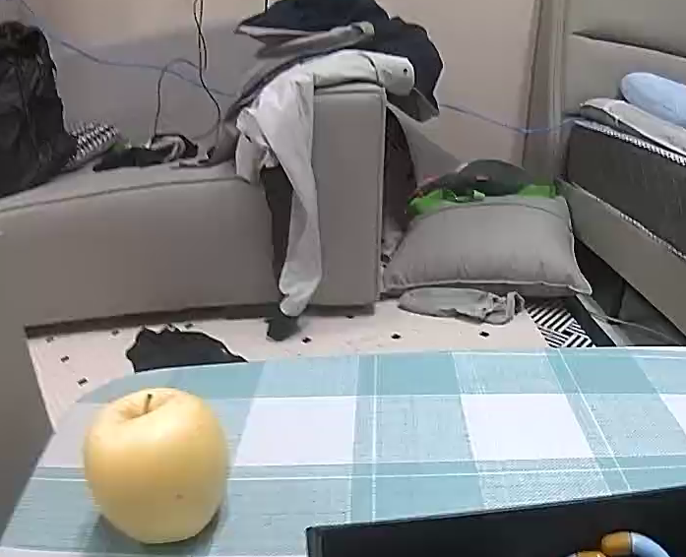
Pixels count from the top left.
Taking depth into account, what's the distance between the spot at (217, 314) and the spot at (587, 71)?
Roughly 1.26 metres.
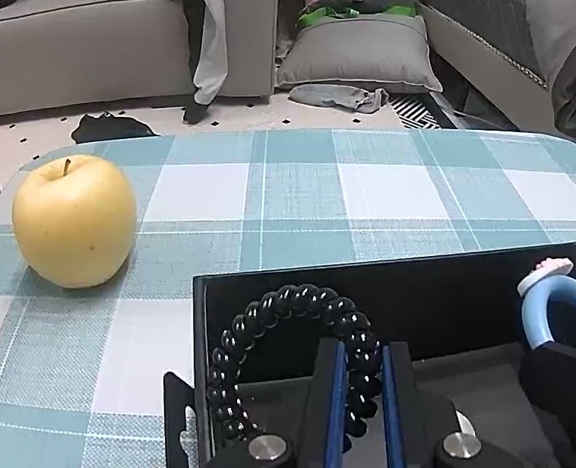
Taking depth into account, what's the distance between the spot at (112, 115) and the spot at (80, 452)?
Roughly 1.19 metres.
